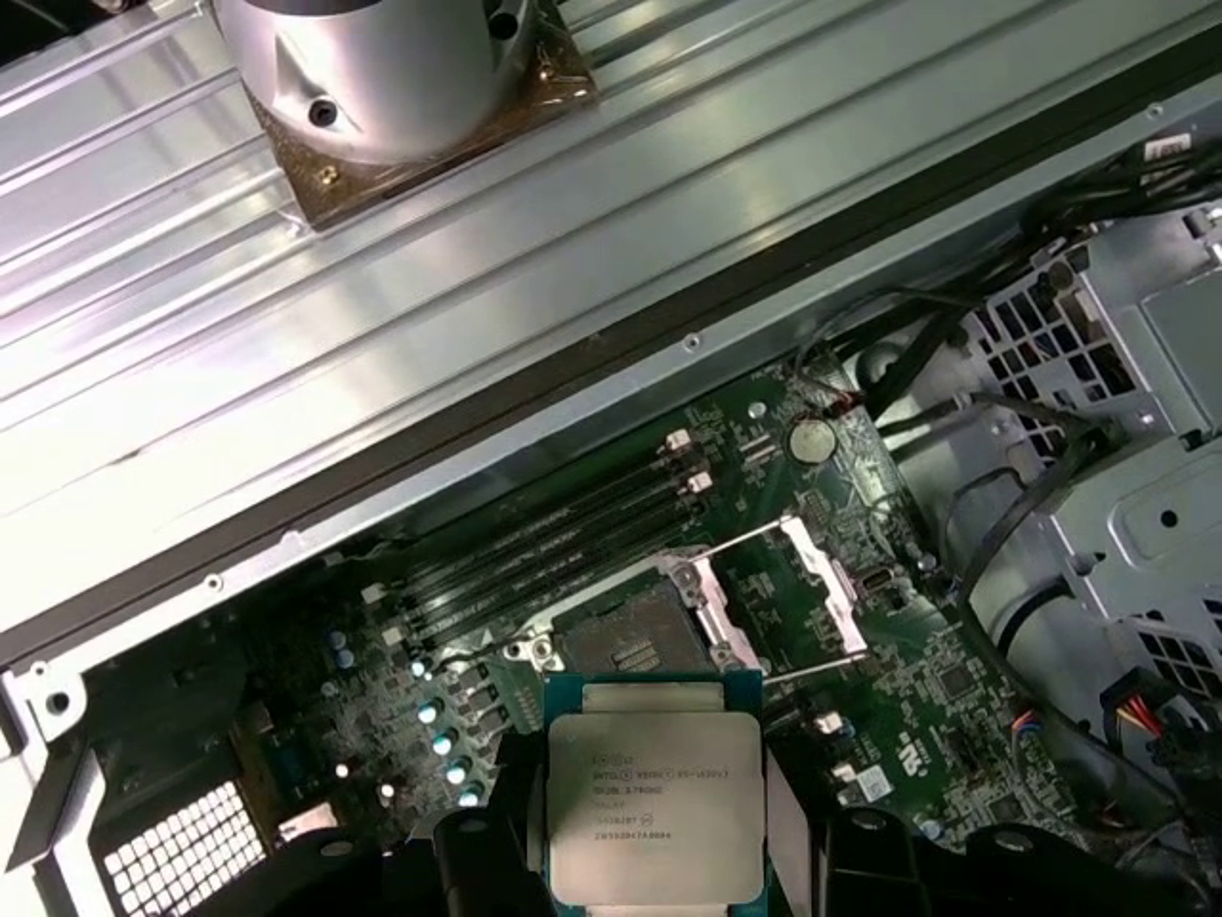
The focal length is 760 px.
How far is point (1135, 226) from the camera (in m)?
0.27
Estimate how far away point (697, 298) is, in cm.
19.7
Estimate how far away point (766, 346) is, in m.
0.31
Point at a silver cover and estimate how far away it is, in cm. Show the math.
Position in the image: (405, 75)
Endpoints: (245, 82), (516, 82)
Span in pixels = 516 - 245 = 271 px
True span ≈ 12.5 cm
Distance = focal length * true span / span in pixels = 760 * 12.5 / 271 = 35.1 cm
